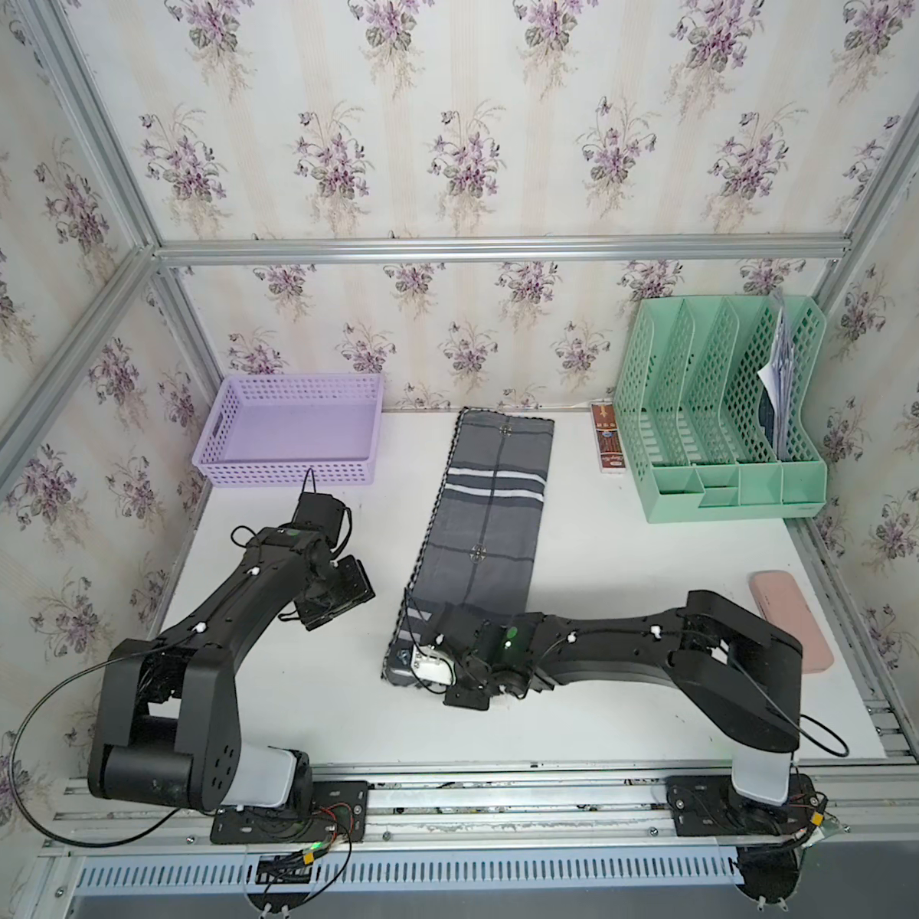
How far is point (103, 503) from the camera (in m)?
0.878
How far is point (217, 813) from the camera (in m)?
0.740
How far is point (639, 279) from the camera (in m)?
1.055
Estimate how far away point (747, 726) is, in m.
0.470
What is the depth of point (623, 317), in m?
1.110
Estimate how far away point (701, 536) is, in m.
1.028
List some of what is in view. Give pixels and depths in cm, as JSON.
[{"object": "purple perforated plastic basket", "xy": [277, 423], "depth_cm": 123.5}, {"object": "white papers in organizer", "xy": [776, 379], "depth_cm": 93.8}, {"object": "small brown box", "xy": [613, 456], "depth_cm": 114.4}, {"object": "green plastic file organizer", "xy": [721, 404], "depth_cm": 109.0}]
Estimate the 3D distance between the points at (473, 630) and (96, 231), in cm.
81.3
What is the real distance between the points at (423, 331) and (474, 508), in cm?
37.0
